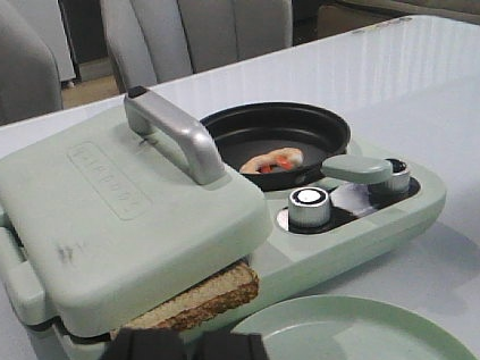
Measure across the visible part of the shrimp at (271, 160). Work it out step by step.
Physical span ≈ 5.9 cm
Opposite edges: (243, 165), (302, 156)
Span in pixels = √((302 − 243)² + (165 − 156)²) = 60 px
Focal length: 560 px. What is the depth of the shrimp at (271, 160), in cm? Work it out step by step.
Distance from the camera = focal length × physical span ÷ span in pixels = 560 × 5.9 ÷ 60 = 55.1 cm
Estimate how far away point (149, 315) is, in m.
0.367
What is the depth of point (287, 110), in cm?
61.1
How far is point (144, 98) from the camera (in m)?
0.458
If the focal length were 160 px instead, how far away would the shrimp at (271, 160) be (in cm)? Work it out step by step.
Distance from the camera = focal length × physical span ÷ span in pixels = 160 × 5.9 ÷ 60 = 15.7 cm
